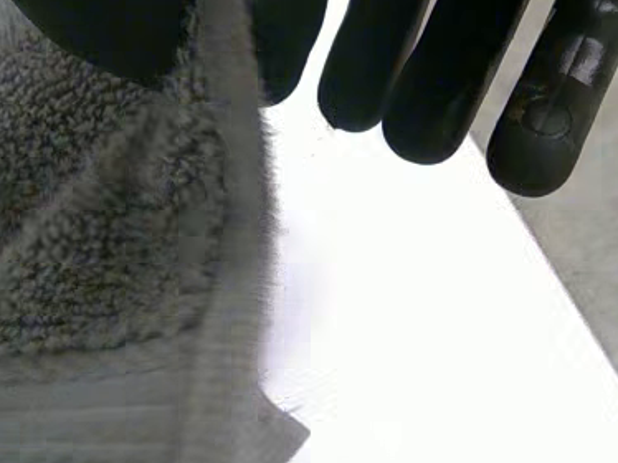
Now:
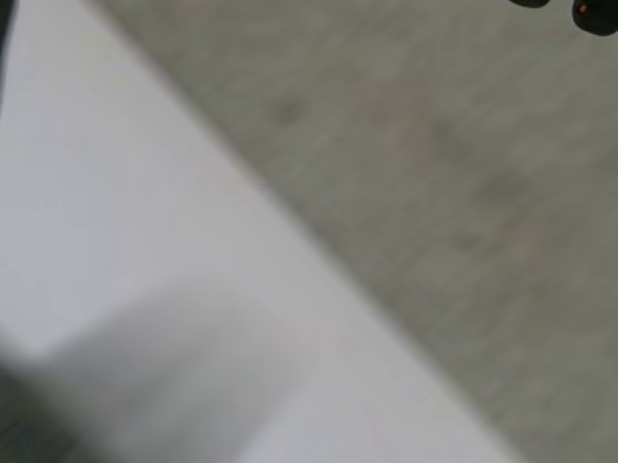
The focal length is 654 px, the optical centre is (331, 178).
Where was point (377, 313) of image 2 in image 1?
[560, 288]
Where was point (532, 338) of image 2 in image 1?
out of view
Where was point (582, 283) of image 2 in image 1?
out of view
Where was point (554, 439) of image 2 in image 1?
out of view
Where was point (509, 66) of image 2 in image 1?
out of view
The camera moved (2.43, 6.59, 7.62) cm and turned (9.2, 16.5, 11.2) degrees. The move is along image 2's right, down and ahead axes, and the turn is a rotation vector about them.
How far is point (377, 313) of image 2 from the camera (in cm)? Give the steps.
In image 1: (560, 288)
Lens distortion: small
Without the rotation = (560, 288) rotated by (-9.2, -16.5, -11.2) degrees = (394, 362)
Parallax in y = 362 - 313 = 49 px
Pixels from centre = 362 - 178 = 184 px
Depth = (focal length * move down - pixels from centre * move ahead) / parallax = (654 * 6.59 - 184 * 7.62) / 49 = (4309.86 - 1402.08) / 49 = 2907.78 / 49 = 59.3 cm
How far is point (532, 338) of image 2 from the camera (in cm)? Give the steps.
In image 1: out of view, so can't triangulate
Depth by eye ≈ 57.8 cm
